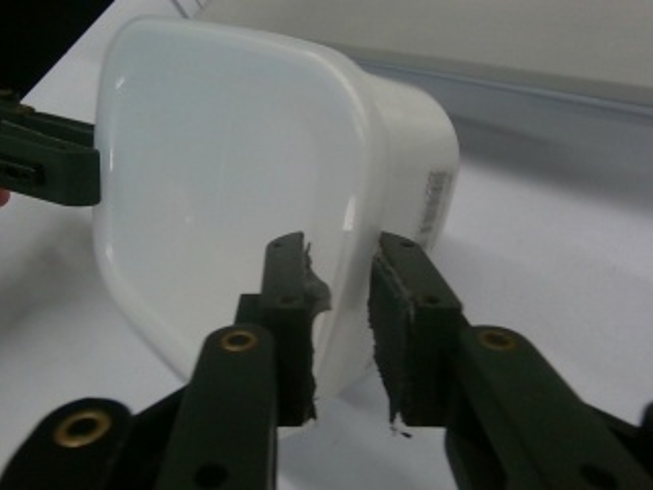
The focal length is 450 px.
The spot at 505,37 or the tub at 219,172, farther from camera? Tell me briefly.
The spot at 505,37, it's more distant.

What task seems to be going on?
A gripper seems to be grasping or handling a white plastic container, with another gripper touching its far side.

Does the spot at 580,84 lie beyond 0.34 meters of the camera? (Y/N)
N

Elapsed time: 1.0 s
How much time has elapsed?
The elapsed time is 1.0 s.

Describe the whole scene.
A white, rounded container is tilted on its side above a pale surface, with a barcode visible on one side. Two dark gripper fingers with worn, ragged pads reach in from the bottom, and another dark gripper part touches the container from the left.

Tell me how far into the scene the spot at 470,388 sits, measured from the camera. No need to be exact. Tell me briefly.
Close to 0.07 meters.

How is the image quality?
The image is somewhat soft and grainy, with muted colours.

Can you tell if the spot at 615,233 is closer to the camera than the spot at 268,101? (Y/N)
N

